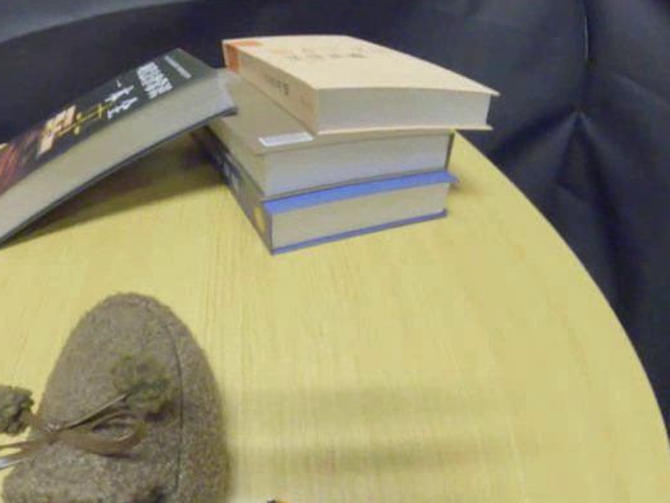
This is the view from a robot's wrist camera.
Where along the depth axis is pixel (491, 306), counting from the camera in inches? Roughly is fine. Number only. 11
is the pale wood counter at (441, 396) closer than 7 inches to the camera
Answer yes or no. no
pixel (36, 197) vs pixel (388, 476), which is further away pixel (36, 197)
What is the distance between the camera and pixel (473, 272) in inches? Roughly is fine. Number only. 12
